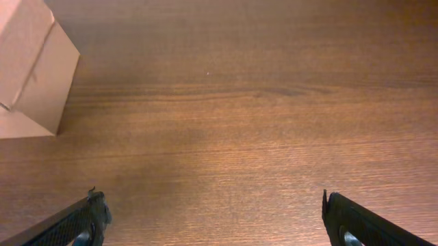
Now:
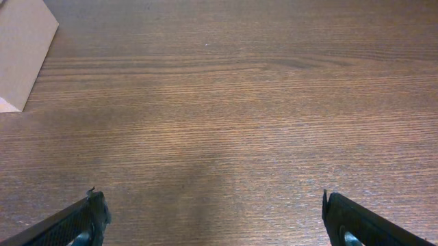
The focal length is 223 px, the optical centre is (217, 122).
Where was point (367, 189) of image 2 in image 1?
hidden
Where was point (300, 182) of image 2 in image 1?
[283, 196]
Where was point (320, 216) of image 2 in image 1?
[297, 223]
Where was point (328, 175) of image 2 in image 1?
[306, 190]
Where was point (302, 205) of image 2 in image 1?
[284, 214]
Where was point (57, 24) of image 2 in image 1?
[79, 54]
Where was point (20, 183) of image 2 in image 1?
[59, 196]
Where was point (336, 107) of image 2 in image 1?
[316, 131]
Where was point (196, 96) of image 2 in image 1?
[199, 122]
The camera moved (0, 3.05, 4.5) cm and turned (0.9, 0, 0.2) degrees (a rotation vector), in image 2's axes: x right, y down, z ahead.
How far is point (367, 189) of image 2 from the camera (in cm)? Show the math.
In image 1: hidden, so can't triangulate
Estimated depth ≈ 18.3 cm
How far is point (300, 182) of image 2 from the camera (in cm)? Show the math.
In image 1: (283, 196)
Lens distortion: small
With the camera's turn undone = (283, 196) rotated by (-0.9, 0, -0.2) degrees = (284, 200)
Shift in y = 200 - 182 = 18 px
Pixels from centre = 200 - 122 = 78 px
Depth = (focal length · move down - pixels from centre · move ahead) / shift = (223 · 3.05 - 78 · 4.5) / 18 = (680.15 - 351) / 18 = 329.15 / 18 = 18.3 cm
